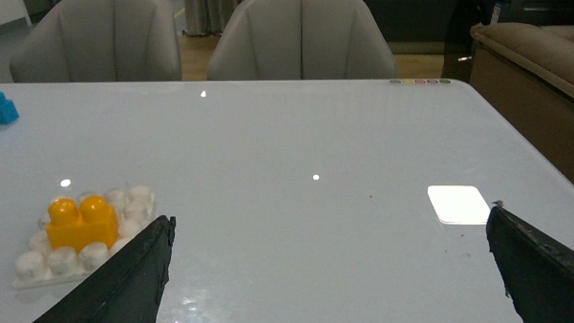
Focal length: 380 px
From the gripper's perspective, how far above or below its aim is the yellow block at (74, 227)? 8.4 inches down
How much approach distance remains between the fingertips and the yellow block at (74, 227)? 8.6 inches
